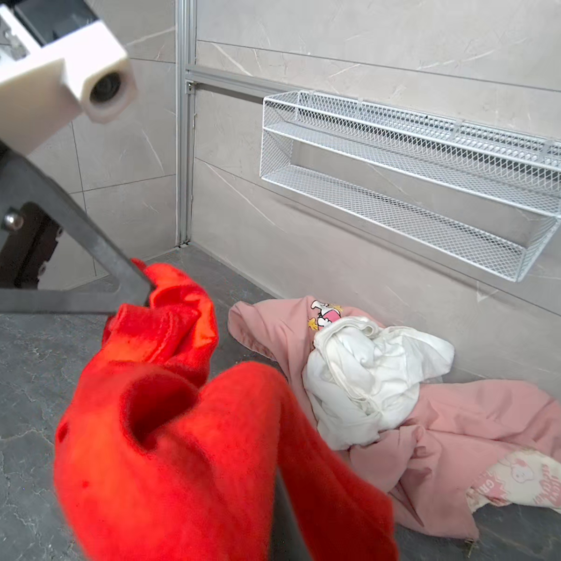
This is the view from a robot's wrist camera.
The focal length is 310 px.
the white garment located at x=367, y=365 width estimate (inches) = 6.9
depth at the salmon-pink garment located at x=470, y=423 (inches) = 18.8
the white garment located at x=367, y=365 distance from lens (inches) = 18.5
